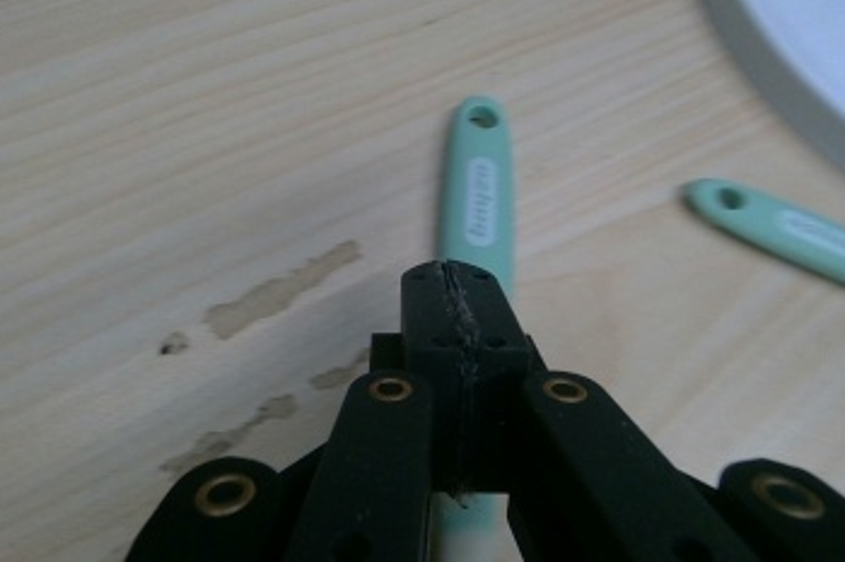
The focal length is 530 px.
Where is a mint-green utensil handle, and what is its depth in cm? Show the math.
Pixel: (795, 232)
Endpoints: (791, 262), (812, 213)
Apparent span = sqrt((812 - 791)^2 + (262 - 213)^2) = 53 px
Real span: about 1.4 cm
Depth = focal length * real span / apparent span = 530 * 1.4 / 53 = 14.0 cm
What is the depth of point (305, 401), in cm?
11.4
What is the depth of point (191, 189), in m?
0.132
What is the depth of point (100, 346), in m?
0.116
